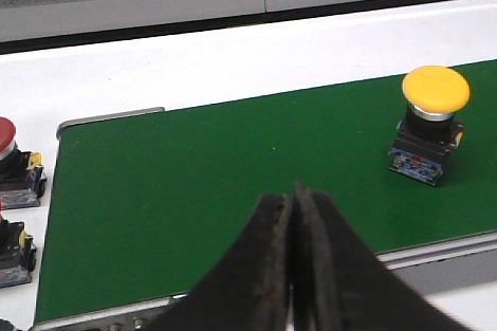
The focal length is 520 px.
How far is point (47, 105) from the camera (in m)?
0.50
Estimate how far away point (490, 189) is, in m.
0.34
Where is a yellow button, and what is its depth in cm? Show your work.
Position in the image: (438, 89)
Edge pixels: (402, 89), (468, 89)
Apparent size = 468 - 402 = 66 px
Real size ≈ 3.8 cm
Distance from the camera = focal length · real size / apparent size = 520 · 3.8 / 66 = 29.9 cm
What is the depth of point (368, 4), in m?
0.60
